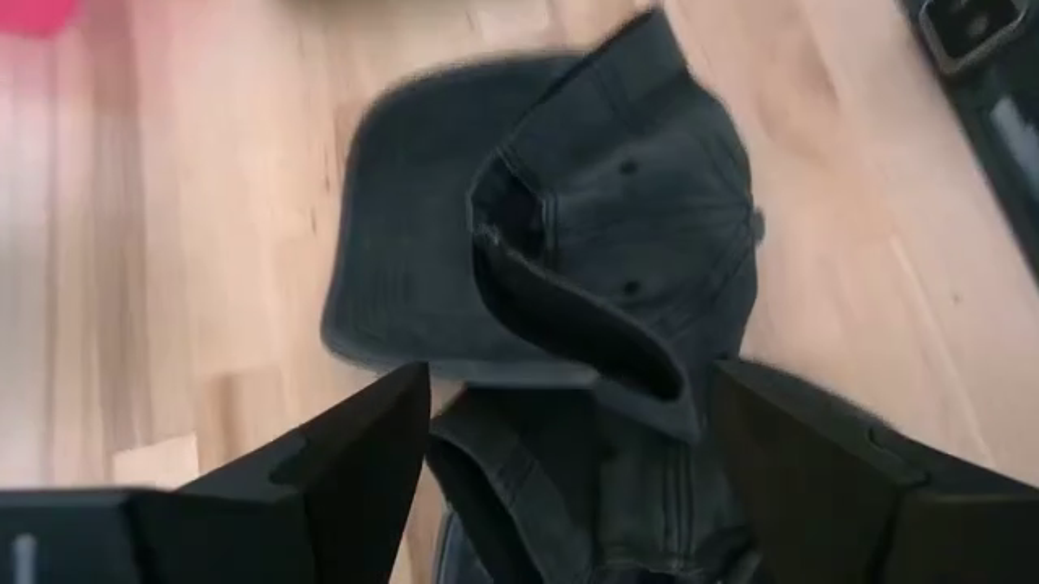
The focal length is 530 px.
The width across the hat at (549, 169) works out to 20.5 cm.
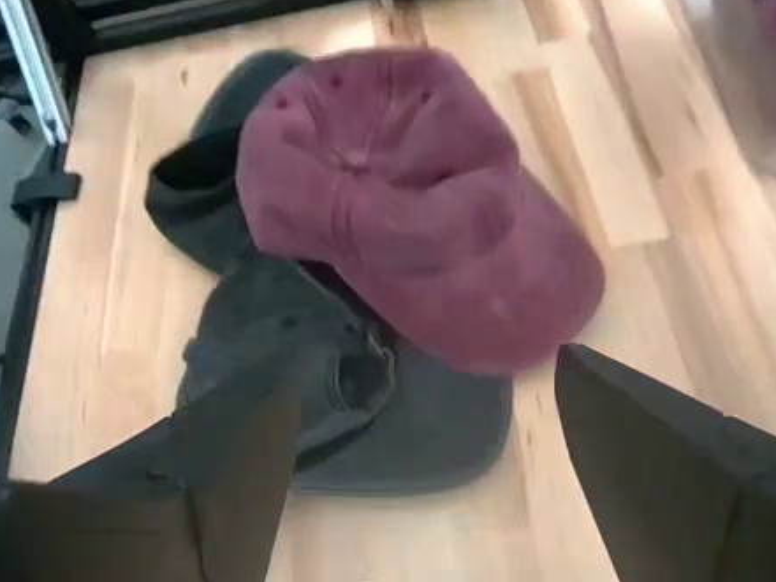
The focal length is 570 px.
The width across the maroon cap at (391, 194) works out to 13.2 cm.
